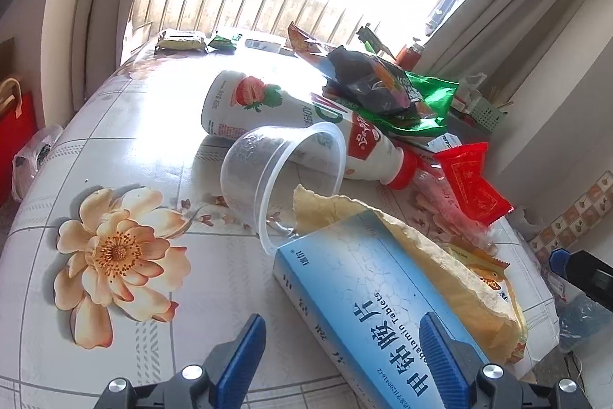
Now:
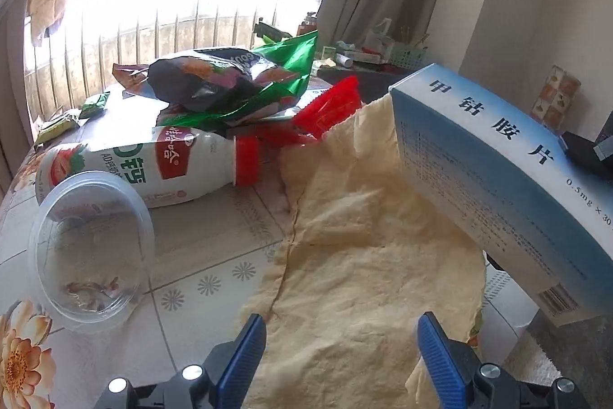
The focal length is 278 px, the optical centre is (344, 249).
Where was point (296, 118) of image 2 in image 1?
[437, 154]
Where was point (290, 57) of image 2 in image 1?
[430, 95]
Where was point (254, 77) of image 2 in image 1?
[413, 105]
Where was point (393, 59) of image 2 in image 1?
[474, 112]
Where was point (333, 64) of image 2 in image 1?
hidden
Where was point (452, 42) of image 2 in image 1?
[529, 117]
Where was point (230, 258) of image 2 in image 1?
hidden
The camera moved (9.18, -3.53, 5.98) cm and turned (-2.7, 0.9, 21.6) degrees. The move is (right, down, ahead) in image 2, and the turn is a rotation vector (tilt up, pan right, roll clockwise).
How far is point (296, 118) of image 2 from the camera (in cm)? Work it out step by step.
In image 1: (437, 154)
Lens distortion: too large to triangulate
Depth by eye ≈ 21.4 cm
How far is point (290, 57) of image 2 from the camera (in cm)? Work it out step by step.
In image 1: (430, 95)
Lens distortion: too large to triangulate
Depth by eye ≈ 27.8 cm
